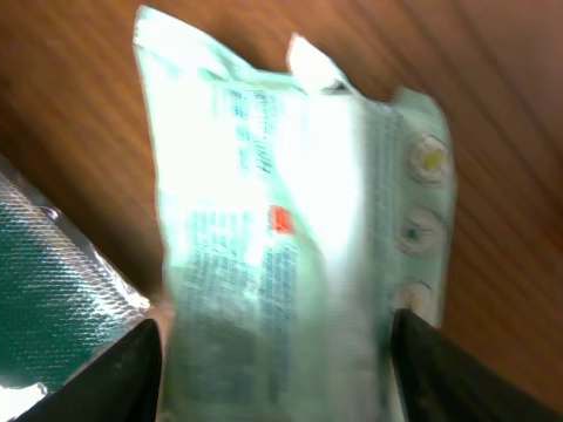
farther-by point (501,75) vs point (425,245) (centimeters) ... 4
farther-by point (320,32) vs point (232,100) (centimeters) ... 4
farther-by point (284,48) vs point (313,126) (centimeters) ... 4
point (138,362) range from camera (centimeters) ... 8
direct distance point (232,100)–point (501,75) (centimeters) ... 10
